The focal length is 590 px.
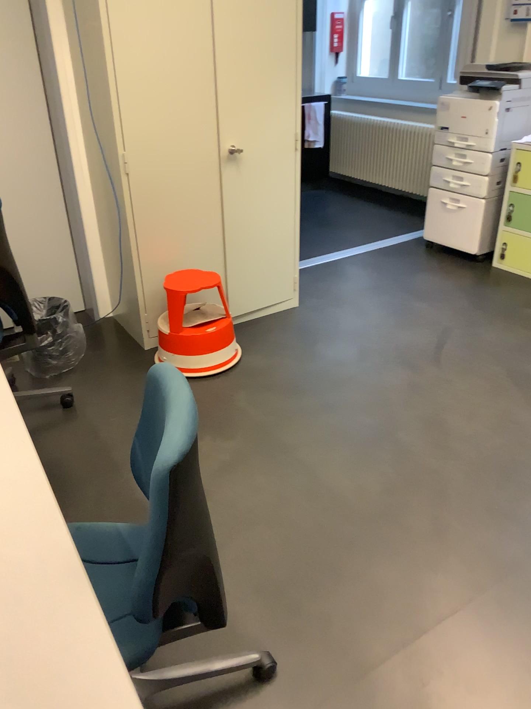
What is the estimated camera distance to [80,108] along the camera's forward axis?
2678 millimetres

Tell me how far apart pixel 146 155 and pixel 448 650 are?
2.27 meters

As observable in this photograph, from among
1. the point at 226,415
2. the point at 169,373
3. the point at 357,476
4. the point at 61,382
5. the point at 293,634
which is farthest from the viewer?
the point at 61,382

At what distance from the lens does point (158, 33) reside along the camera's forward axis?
2512 mm

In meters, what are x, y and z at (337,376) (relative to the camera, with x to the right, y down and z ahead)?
(0.35, 0.14, 2.82)

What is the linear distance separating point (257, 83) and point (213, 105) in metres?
0.27

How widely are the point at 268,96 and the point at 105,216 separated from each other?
40.0 inches

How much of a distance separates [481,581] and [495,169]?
117 inches

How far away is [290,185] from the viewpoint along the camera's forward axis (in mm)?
3236

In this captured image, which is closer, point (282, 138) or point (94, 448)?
point (94, 448)

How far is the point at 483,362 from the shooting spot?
2.91m

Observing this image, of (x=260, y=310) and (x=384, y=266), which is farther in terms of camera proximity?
(x=384, y=266)

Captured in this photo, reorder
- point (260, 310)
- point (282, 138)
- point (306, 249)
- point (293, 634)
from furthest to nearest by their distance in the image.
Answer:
point (306, 249)
point (260, 310)
point (282, 138)
point (293, 634)

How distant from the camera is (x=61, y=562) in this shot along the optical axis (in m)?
0.93

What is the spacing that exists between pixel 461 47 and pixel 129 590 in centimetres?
414

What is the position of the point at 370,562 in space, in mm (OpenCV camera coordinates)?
(331, 670, 1826)

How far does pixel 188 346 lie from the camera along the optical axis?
9.22ft

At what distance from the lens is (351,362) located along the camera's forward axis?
9.64ft

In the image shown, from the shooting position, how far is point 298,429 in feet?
8.06

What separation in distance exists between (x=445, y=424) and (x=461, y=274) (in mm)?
1796

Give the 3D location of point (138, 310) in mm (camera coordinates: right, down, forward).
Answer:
(-663, -192, 3084)

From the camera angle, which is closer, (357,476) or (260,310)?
(357,476)

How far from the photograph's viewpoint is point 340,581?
176 centimetres
